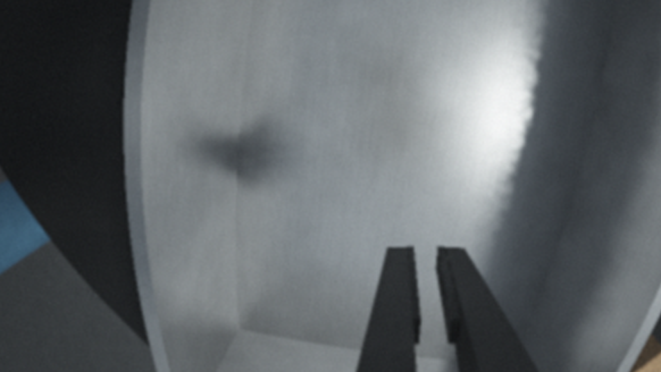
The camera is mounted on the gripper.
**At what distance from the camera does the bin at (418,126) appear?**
0.176 m

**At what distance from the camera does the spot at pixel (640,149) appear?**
0.119 m

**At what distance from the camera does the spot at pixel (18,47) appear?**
0.199 m

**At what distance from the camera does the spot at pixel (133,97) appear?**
0.104 m

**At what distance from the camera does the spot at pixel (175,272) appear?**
0.140 m

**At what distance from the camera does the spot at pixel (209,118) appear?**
0.154 m

